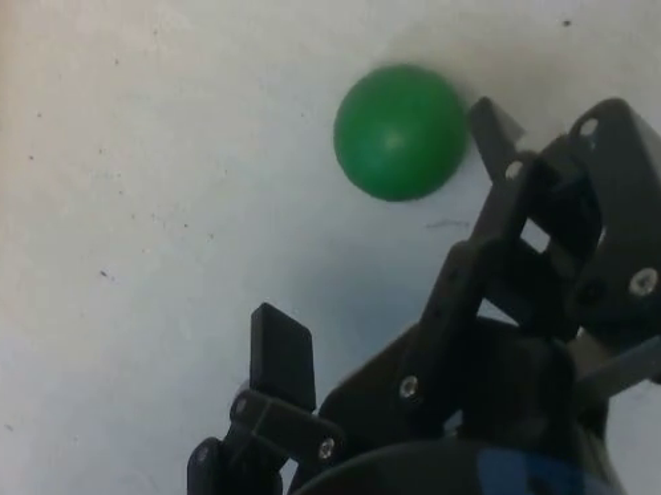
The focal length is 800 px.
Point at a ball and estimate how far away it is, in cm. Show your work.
Position in the image: (398, 132)
Edges: (401, 64), (401, 201)
Size in pixels = 201 - 64 = 137 px
Physical size ≈ 4.3 cm
Distance from the camera = focal length × physical size / size in pixels = 800 × 4.3 / 137 = 25.1 cm
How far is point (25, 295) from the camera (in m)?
0.364
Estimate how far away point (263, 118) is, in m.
0.293
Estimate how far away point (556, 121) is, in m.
0.283
